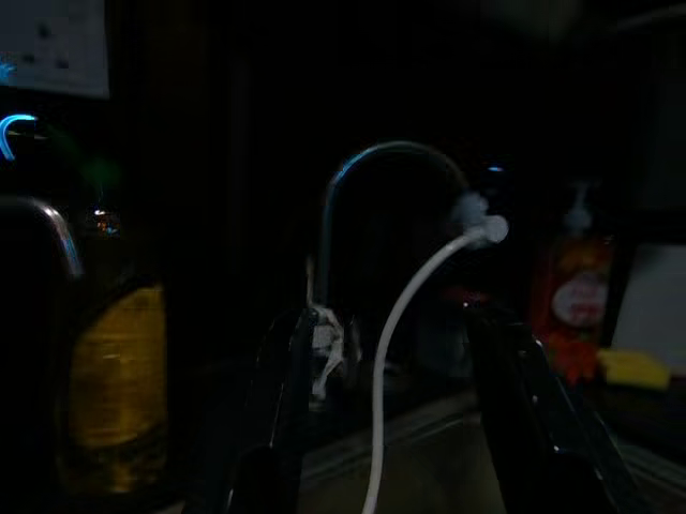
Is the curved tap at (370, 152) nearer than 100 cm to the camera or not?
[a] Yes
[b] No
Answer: a
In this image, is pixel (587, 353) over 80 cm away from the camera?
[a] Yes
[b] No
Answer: b
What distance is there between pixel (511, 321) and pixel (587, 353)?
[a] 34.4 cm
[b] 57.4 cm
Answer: b
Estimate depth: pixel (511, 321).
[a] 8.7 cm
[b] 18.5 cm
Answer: a
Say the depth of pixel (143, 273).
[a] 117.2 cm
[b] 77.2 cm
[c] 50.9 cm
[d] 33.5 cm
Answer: d
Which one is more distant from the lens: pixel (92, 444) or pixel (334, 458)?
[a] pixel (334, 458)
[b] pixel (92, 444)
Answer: a
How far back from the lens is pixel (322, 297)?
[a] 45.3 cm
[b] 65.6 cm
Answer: a
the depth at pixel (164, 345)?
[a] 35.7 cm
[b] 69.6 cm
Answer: a
